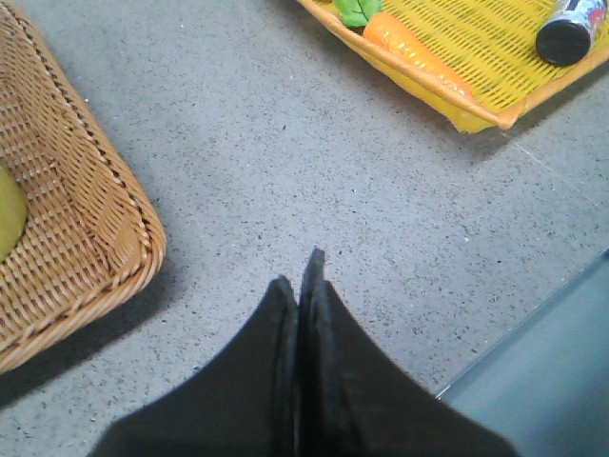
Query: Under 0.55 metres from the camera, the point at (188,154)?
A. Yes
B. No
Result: A. Yes
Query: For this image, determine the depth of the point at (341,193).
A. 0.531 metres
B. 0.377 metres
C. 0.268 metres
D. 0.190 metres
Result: B. 0.377 metres
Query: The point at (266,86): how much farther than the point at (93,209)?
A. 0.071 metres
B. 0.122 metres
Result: B. 0.122 metres
